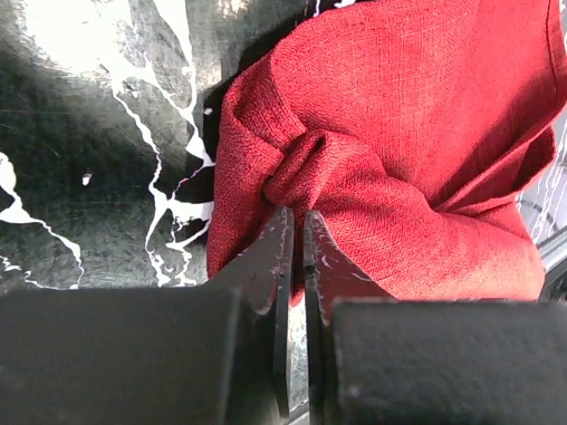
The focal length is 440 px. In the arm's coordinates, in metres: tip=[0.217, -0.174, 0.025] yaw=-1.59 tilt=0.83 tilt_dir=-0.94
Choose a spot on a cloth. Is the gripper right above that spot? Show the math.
Cloth: pixel (334, 186)
Where the gripper would land: (269, 199)
Gap right in the image ≈ 0.014 m
Gap up in the image ≈ 0.008 m
Image right, in the arm's axes = (cos(yaw), sin(yaw)) = (cos(-1.59), sin(-1.59)) = (-0.019, -1.000)
Image up, in the arm's axes = (-sin(yaw), cos(yaw)) = (1.000, -0.019)
Move = gap right × image right + gap up × image up = 0.014 × (-0.019, -1.000) + 0.008 × (1.000, -0.019) = (0.008, -0.014) m
New position = tip + move = (0.217, -0.174) + (0.008, -0.014) = (0.225, -0.188) m
Length of the move = √(0.008² + (-0.014)²) = 0.016 m
Lined up (within 0.02 m)? 0.016 < 0.02, so yes
